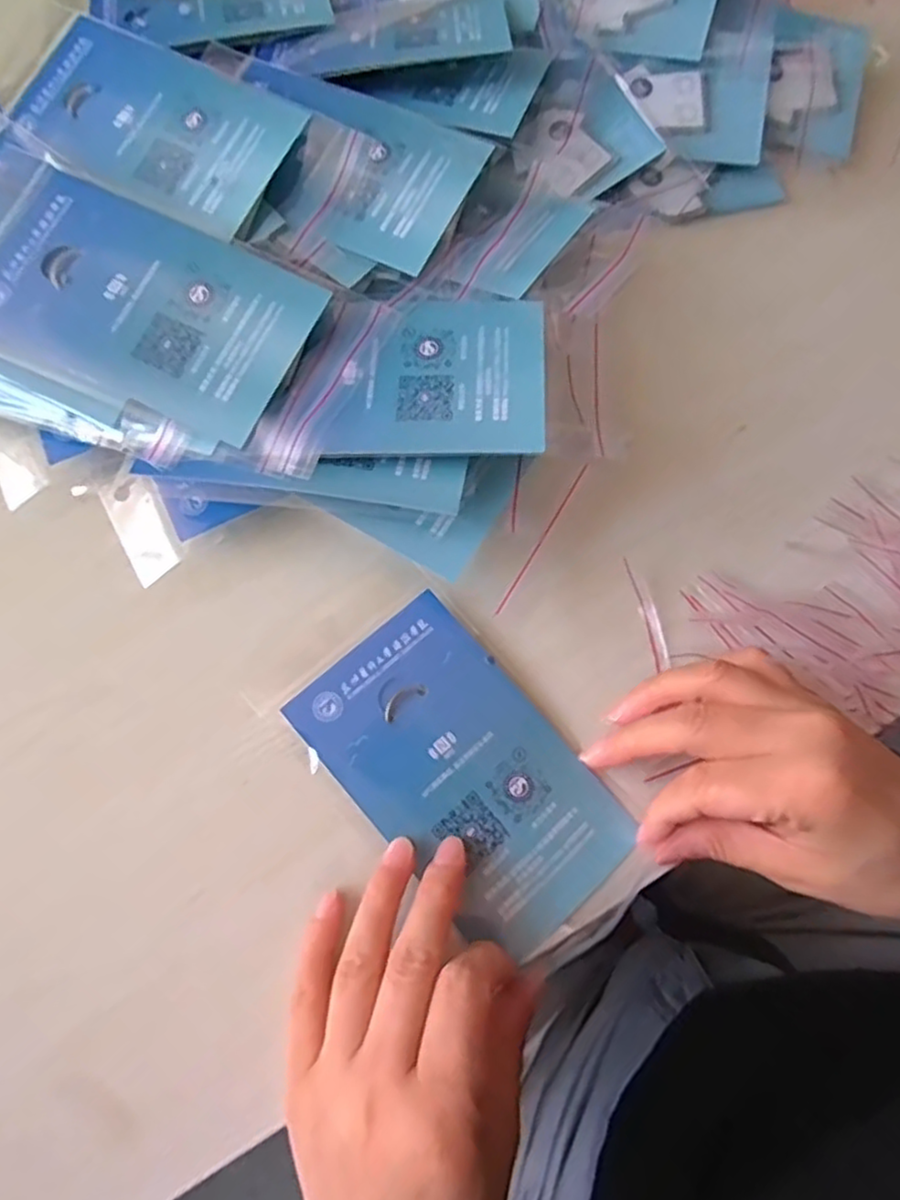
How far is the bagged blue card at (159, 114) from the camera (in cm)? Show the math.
Opposite edges: (36, 69), (275, 174)
True size: about 12.2 cm
Size in the image = sqrt((275 - 36)^2 + (174 - 69)^2) = 261 px
Focal length: about 690 px
Depth = focal length * true size / size in the image = 690 * 12.2 / 261 = 32.3 cm
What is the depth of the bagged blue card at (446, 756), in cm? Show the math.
Opposite edges: (353, 648), (602, 935)
True size: about 15.4 cm
Size in the image = sqrt((602 - 353)^2 + (935 - 648)^2) = 380 px
Depth = focal length * true size / size in the image = 690 * 15.4 / 380 = 28.0 cm
